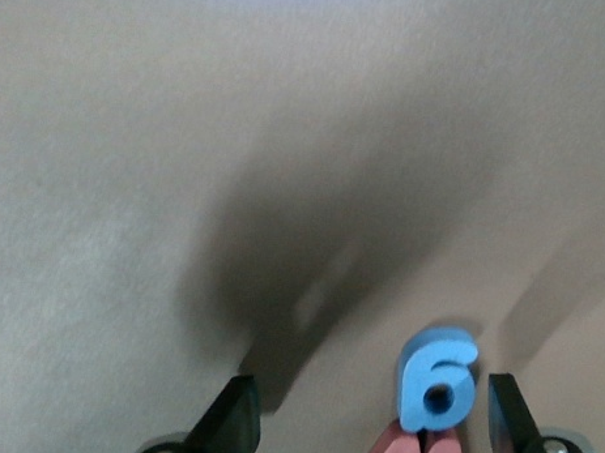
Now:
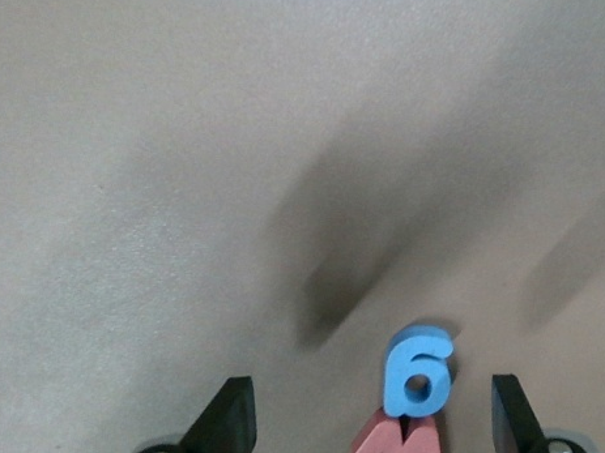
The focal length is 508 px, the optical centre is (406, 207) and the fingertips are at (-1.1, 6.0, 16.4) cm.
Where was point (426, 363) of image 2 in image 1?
[447, 370]
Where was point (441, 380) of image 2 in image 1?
[464, 388]
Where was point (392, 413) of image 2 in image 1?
[410, 427]
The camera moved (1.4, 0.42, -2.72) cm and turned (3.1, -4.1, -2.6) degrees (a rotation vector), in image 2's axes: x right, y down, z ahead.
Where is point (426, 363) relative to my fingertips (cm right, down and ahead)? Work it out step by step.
In image 1: (447, 370)
Lens distortion: small
Without the rotation = (447, 370) rotated by (-3.1, 4.1, 2.6) degrees = (477, 405)
Disparity in x = 477 - 426 = 51 px
Pixels from centre = 477 - 406 = 71 px
Depth = (focal length * move right - pixels from centre * move ahead) / disparity = (508 * 1.4 - 71 * (-2.72)) / 51 = (711.2 - (-193.12)) / 51 = 904.32 / 51 = 17.7 cm
Right of the camera = (x - centre x) * depth / focal length = (426 - 406) * 17.7 / 508 = 0.7 cm
Down from the camera = (y - centre y) * depth / focal length = (363 - 207) * 17.7 / 508 = 5.4 cm
Offset = (right, down, depth) - fingertips = (0.7, 5.4, 17.7) - (-1.1, 6.0, 16.4) = (1.8, -0.6, 1.3) cm
Between the fingers? maybe
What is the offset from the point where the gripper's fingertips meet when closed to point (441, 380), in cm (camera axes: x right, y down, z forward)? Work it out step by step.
In image 1: (464, 388)
Lens distortion: small
Without the rotation = (464, 388) rotated by (-3.1, 4.1, 2.6) degrees = (494, 425)
Disparity in x = 494 - 441 = 53 px
Pixels from centre = 494 - 406 = 88 px
Depth = (focal length * move right - pixels from centre * move ahead) / disparity = (508 * 1.4 - 88 * (-2.72)) / 53 = (711.2 - (-239.36)) / 53 = 950.56 / 53 = 17.9 cm
Right of the camera = (x - centre x) * depth / focal length = (441 - 406) * 17.9 / 508 = 1.2 cm
Down from the camera = (y - centre y) * depth / focal length = (380 - 207) * 17.9 / 508 = 6.1 cm
Offset = (right, down, depth) - fingertips = (1.2, 6.1, 17.9) - (-1.1, 6.0, 16.4) = (2.3, 0.1, 1.5) cm
Between the fingers? maybe
